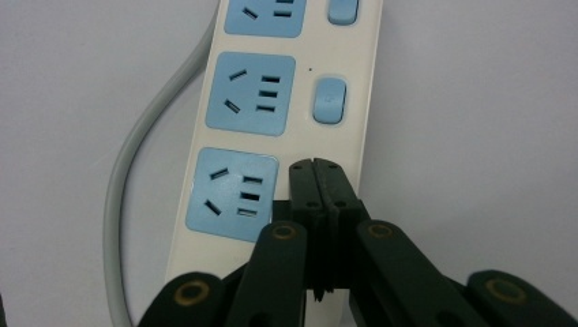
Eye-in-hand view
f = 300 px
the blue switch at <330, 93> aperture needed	1.2 centimetres
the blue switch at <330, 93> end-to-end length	1.8 centimetres
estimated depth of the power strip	11.9 centimetres
